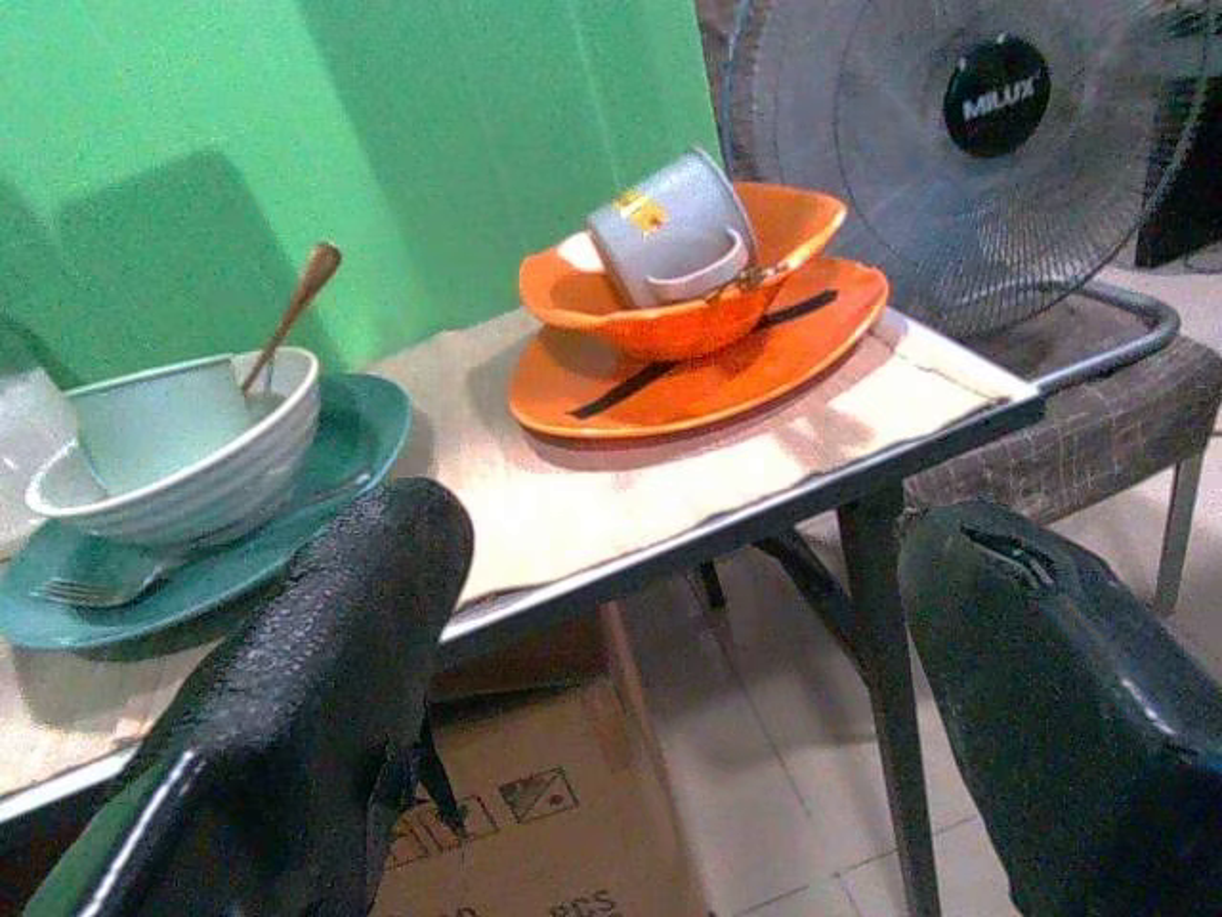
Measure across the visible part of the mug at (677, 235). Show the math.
True size ≈ 8.3 cm
Opposite edges: (612, 277), (738, 198)
Apparent size = sqrt((738 - 612)^2 + (277 - 198)^2) = 149 px
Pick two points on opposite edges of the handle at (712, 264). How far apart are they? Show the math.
True size ≈ 5.3 cm
Opposite edges: (661, 297), (745, 244)
Apparent size = sqrt((745 - 661)^2 + (297 - 244)^2) = 99 px
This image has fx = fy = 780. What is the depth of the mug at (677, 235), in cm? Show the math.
Distance from the camera = focal length * true size / apparent size = 780 * 8.3 / 149 = 43.4 cm
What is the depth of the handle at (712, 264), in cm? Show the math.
Distance from the camera = focal length * true size / apparent size = 780 * 5.3 / 99 = 41.8 cm
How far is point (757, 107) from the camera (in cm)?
68.8
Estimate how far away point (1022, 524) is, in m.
0.083
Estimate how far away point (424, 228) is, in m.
0.580
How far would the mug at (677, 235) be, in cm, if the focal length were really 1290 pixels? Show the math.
Distance from the camera = focal length * true size / apparent size = 1290 * 8.3 / 149 = 71.9 cm
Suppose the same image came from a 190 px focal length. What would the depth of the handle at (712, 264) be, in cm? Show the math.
Distance from the camera = focal length * true size / apparent size = 190 * 5.3 / 99 = 10.2 cm
